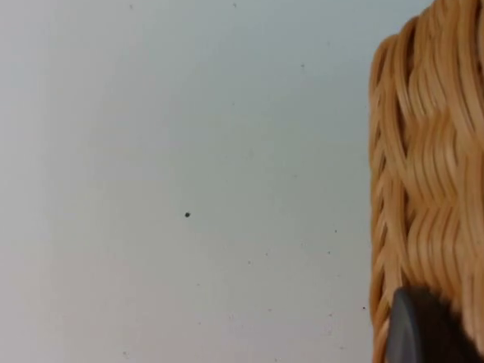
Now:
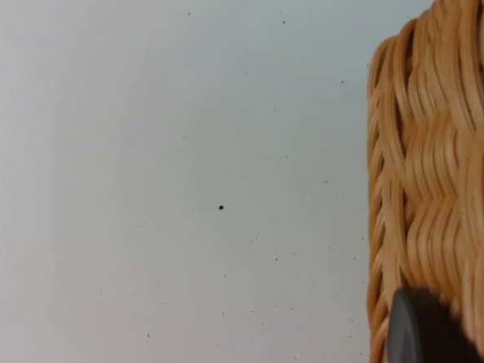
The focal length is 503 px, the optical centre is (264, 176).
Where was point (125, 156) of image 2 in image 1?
[89, 164]
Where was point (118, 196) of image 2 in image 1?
[85, 207]
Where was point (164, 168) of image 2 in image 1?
[131, 172]
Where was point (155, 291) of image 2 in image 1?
[133, 302]
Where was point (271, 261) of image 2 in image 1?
[251, 258]
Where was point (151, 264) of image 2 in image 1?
[127, 275]
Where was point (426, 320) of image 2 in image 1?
on the gripper
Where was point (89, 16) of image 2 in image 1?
[36, 14]
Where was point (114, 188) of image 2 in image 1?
[79, 198]
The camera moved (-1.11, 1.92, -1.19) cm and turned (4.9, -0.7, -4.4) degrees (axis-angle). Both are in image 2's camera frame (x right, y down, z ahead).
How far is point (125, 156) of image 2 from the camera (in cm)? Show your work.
Same point in image 1: (89, 164)
Lens distortion: small
Without the rotation = (89, 164) rotated by (-4.9, 0.7, 4.4) degrees = (96, 194)
Disparity in y = 194 - 156 = 38 px
Pixels from centre = 194 - 176 = 18 px
Depth = (focal length · move down - pixels from centre · move ahead) / disparity = (503 · 1.92 - 18 · (-1.19)) / 38 = (965.76 - (-21.42)) / 38 = 987.18 / 38 = 26.0 cm
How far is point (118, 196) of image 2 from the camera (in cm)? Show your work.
Same point in image 1: (85, 207)
Lens distortion: small
Without the rotation = (85, 207) rotated by (-4.9, 0.7, 4.4) degrees = (87, 237)
Disparity in y = 237 - 196 = 41 px
Pixels from centre = 237 - 176 = 61 px
Depth = (focal length · move down - pixels from centre · move ahead) / disparity = (503 · 1.92 - 61 · (-1.19)) / 41 = (965.76 - (-72.59)) / 41 = 1038.35 / 41 = 25.3 cm
